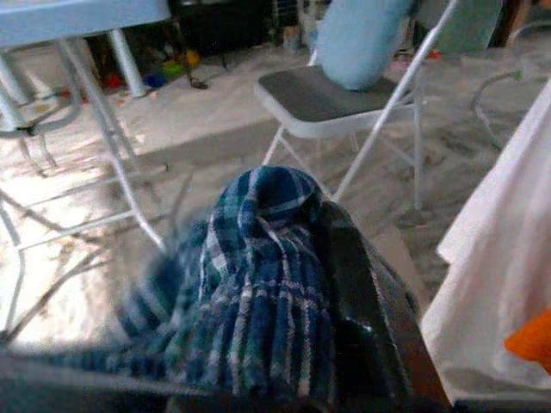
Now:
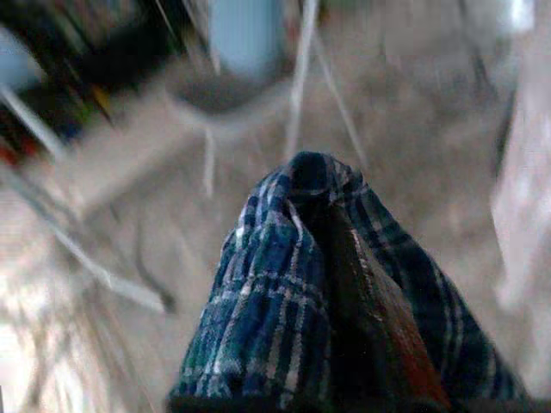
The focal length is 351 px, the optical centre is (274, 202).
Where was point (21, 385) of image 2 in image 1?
[37, 281]
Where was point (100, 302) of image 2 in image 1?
[126, 238]
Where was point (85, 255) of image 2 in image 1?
[129, 191]
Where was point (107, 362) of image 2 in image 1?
[113, 293]
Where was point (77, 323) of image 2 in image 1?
[101, 245]
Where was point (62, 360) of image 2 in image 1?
[77, 275]
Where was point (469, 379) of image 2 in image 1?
on the gripper
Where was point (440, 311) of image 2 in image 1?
on the gripper
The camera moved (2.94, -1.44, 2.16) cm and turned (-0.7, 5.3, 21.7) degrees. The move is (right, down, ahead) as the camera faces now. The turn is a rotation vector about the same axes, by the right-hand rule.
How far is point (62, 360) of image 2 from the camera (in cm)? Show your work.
In image 1: (77, 275)
Lens distortion: small
With the camera's turn undone = (77, 275) rotated by (0.7, -5.3, -21.7) degrees = (77, 352)
Shift in x = 77 - 62 = 15 px
Pixels from centre = 77 - 274 = -197 px
Depth = (focal length * move right - pixels from centre * move ahead) / shift = (351 * 2.94 - (-197) * 2.16) / 15 = (1031.94 - (-425.52)) / 15 = 1457.46 / 15 = 97.2 cm
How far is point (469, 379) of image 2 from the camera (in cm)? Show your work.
In image 1: it moves with the camera, so can't triangulate
Depth by eye ~ 9.0 cm
